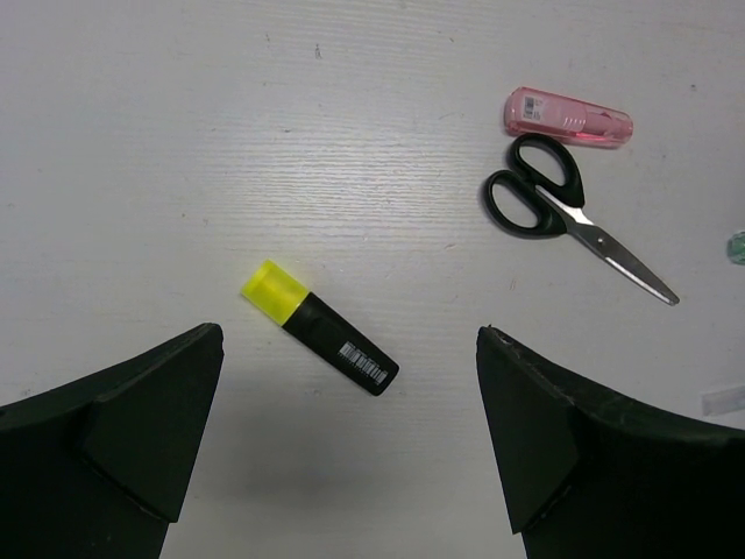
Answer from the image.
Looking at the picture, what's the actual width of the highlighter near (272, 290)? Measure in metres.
My estimate is 0.026 metres.
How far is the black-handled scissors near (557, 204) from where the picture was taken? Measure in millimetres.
Close to 295 millimetres.
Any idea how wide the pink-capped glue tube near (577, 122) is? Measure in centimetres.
2.7 centimetres or so.
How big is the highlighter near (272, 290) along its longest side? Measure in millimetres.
It's 103 millimetres long.
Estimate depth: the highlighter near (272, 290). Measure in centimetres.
The depth is 26.7 centimetres.
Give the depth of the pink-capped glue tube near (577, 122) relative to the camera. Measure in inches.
That's 11.3 inches.
